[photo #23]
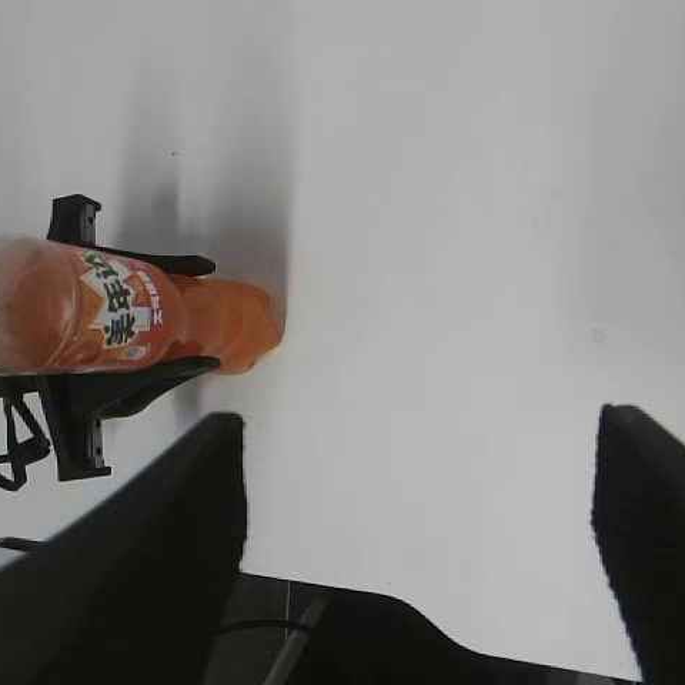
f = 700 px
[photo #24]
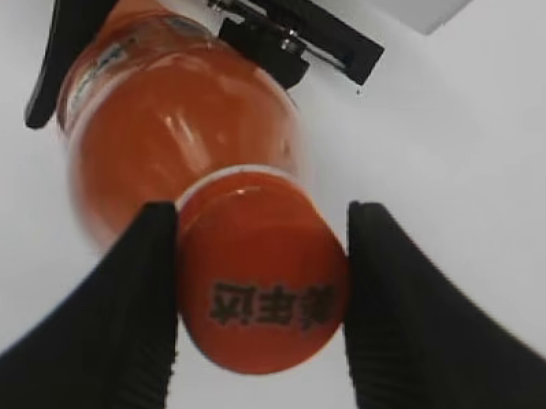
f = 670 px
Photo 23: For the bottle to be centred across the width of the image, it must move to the right.
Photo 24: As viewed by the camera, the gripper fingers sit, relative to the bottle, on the right.
